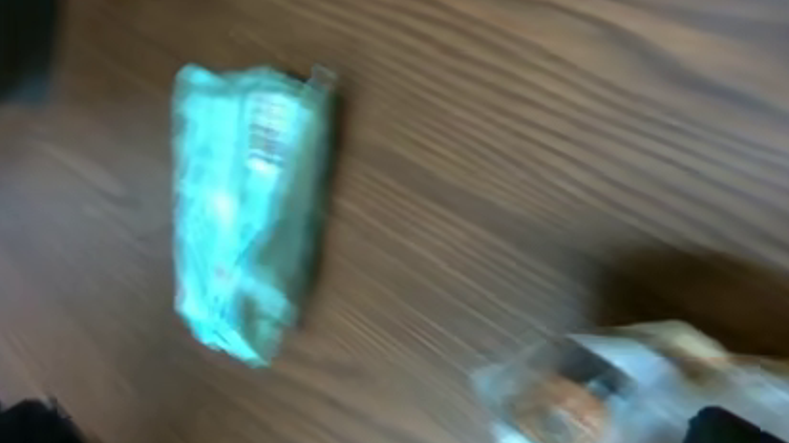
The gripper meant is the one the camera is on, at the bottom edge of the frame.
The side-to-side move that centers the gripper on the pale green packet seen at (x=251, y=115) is 53 millimeters left.
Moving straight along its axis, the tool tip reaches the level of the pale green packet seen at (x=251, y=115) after 156 millimeters.
